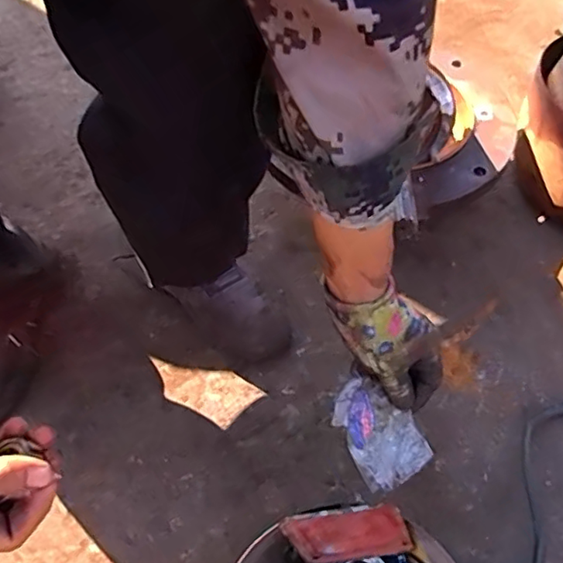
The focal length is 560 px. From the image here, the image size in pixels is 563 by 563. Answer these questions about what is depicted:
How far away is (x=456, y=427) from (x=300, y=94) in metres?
0.447

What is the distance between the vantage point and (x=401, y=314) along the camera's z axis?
1.581ft

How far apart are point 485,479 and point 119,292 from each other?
0.530 m

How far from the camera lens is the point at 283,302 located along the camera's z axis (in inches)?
29.45

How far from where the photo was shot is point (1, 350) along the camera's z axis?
27.67 inches

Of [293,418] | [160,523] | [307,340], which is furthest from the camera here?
[307,340]

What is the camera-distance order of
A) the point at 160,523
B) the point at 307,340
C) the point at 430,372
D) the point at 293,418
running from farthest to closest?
1. the point at 307,340
2. the point at 293,418
3. the point at 160,523
4. the point at 430,372

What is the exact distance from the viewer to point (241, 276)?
0.741m

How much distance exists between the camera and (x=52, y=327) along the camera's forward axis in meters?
0.743

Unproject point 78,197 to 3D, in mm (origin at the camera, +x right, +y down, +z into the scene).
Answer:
(-305, -119, 922)

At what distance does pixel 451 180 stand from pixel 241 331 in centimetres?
34.0

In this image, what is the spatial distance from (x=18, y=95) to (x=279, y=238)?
1.839 ft

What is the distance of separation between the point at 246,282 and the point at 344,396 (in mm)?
263

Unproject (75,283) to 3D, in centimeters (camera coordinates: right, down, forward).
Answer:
(-27.6, 0.9, 80.6)

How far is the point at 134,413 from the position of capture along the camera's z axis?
2.216 ft

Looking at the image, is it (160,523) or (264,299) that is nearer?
(160,523)

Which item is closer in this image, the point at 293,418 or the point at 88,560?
the point at 88,560

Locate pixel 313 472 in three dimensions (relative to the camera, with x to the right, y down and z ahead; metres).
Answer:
(0.036, 0.214, 0.604)

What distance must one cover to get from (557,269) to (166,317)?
55.7 centimetres

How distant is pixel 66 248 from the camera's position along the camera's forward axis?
0.845m

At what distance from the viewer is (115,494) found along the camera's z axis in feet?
1.982

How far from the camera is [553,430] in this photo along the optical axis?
0.618 m

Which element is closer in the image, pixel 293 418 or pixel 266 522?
pixel 266 522
